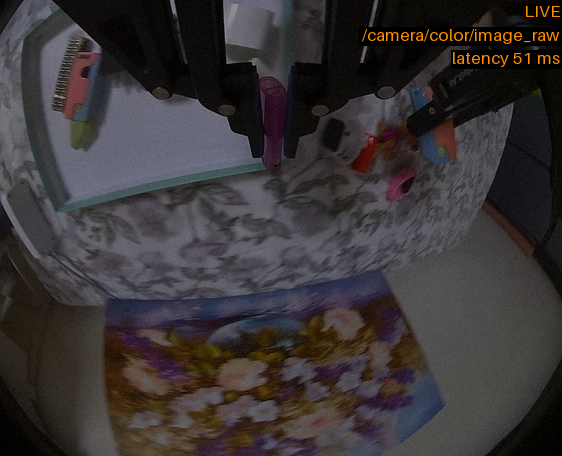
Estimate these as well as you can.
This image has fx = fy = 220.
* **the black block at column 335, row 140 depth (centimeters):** 22
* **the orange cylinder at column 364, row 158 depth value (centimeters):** 25
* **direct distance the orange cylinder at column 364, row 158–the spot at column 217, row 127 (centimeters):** 17
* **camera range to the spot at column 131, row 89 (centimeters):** 15
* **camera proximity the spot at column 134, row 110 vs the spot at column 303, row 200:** spot at column 134, row 110
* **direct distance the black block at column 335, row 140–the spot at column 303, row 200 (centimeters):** 9
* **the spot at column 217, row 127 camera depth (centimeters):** 20
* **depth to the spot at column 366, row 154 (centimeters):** 24
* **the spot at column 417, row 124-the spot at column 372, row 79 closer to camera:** spot at column 372, row 79
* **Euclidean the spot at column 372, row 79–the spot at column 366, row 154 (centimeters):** 20
